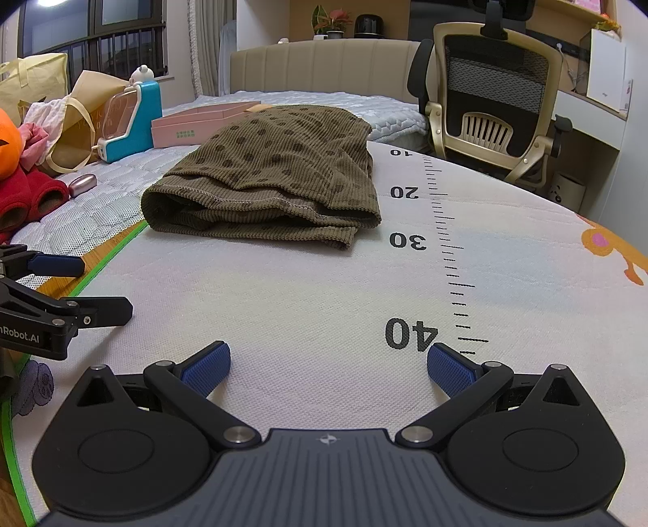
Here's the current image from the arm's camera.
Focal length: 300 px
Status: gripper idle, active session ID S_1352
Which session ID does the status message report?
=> S_1352
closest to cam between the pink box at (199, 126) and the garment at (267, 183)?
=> The garment.
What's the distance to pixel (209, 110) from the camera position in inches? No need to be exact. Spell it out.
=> Twenty-five inches.
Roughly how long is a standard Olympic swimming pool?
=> An Olympic swimming pool is 50 metres long.
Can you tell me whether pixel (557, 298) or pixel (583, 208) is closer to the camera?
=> Pixel (557, 298).
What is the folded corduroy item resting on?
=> It is resting on the white mat with printed numbers.
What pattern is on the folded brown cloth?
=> Dark polka dots
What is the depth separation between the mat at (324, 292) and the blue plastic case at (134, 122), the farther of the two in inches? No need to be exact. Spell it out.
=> Twelve inches.
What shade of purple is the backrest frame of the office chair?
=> It's not purple; it's beige.
